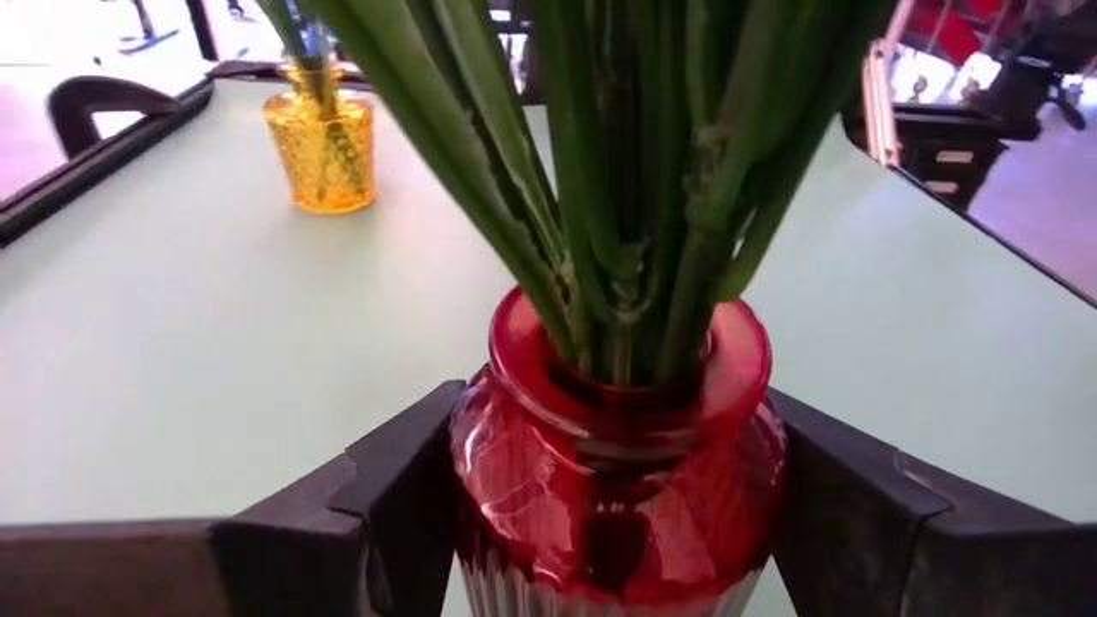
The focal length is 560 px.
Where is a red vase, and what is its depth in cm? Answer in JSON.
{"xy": [623, 479], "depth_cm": 7.2}
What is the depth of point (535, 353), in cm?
7.8
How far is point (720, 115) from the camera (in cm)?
5.1
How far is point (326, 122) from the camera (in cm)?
38.5
